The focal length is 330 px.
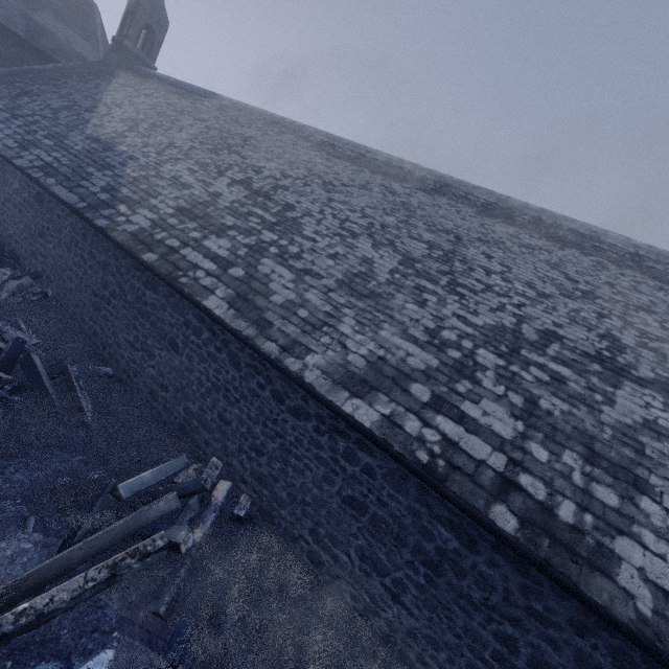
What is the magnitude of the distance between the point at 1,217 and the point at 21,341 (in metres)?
7.29

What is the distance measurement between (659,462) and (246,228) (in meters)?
8.85

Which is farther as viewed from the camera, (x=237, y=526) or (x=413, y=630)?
(x=237, y=526)

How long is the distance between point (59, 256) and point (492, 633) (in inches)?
474

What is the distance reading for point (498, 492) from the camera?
437 cm

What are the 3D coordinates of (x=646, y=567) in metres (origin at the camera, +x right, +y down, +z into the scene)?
(3.65, 2.72, 3.91)

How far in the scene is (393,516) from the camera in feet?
15.9

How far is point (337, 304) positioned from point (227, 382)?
8.44ft

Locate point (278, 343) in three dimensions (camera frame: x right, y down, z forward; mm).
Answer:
(-976, 155, 5840)

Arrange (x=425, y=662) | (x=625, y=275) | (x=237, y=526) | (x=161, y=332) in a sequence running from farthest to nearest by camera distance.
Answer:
(x=625, y=275) > (x=161, y=332) > (x=237, y=526) > (x=425, y=662)

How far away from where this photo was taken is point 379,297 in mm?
6922

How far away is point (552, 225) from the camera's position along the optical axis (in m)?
9.54

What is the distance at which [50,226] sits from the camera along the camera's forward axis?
9211 millimetres

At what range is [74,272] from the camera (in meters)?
8.60

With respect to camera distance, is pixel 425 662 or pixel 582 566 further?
pixel 425 662

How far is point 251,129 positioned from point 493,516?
14.8 metres

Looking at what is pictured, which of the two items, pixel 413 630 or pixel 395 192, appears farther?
pixel 395 192

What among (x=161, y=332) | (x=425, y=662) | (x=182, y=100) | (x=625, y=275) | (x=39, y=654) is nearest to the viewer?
(x=39, y=654)

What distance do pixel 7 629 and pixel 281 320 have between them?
481 cm

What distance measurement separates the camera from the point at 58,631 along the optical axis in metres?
3.46

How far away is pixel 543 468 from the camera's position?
4.62m

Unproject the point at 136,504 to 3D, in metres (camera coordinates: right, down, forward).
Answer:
(-2.87, 2.46, 4.84)

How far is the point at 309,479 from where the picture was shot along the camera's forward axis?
544cm
